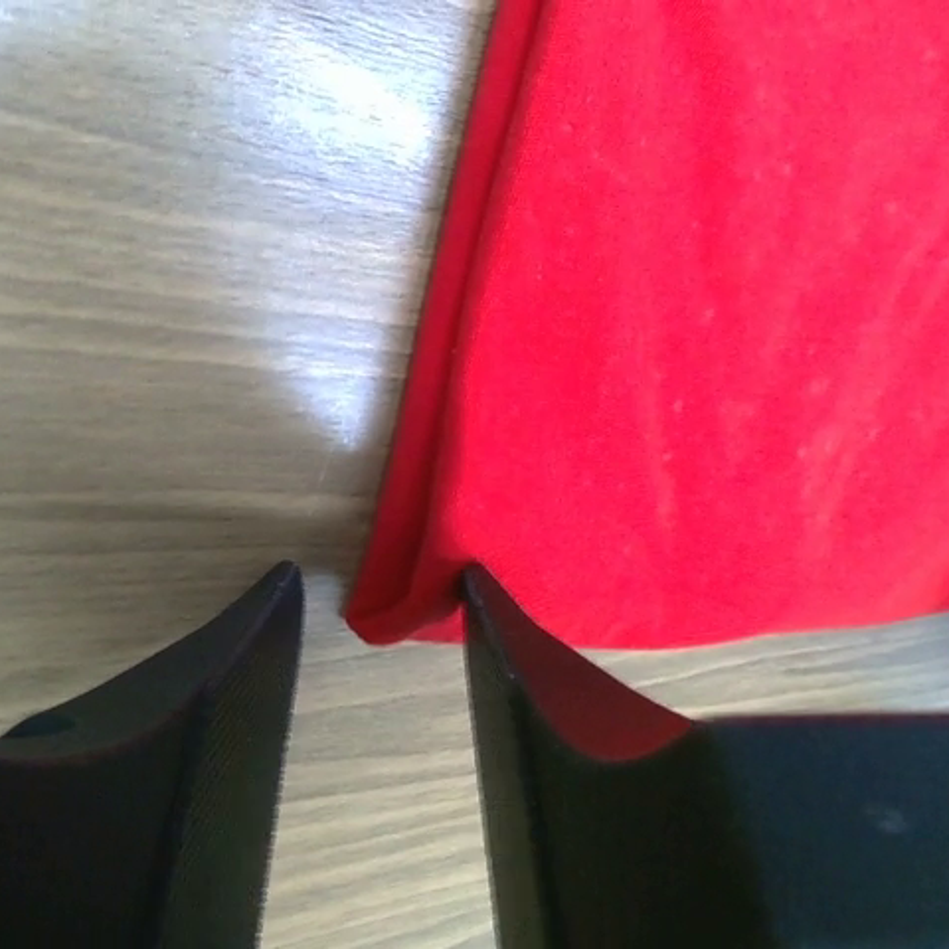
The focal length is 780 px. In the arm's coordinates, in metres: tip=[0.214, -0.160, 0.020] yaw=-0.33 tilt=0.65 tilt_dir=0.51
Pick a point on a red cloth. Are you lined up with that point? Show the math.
Red cloth: at (724, 394)
Spot straight below the gripper: (361, 564)
Offset right in the picture ≈ 0.085 m
Offset up in the picture ≈ 0.026 m
Picture right, in the arm's axes = (cos(yaw), sin(yaw)) = (cos(-0.33), sin(-0.33)) = (0.946, -0.324)
Picture up, in the arm's axes = (-sin(yaw), cos(yaw)) = (0.324, 0.946)
Move = offset right × picture right + offset up × picture up = 0.085 × (0.946, -0.324) + 0.026 × (0.324, 0.946) = (0.089, -0.003) m
Goal = tip + move = (0.214, -0.160) + (0.089, -0.003) = (0.303, -0.163) m
Distance to move = √(0.089² + (-0.003)²) = 0.089 m
Lined up (within 0.02 m)? 0.089 ≥ 0.02, so no
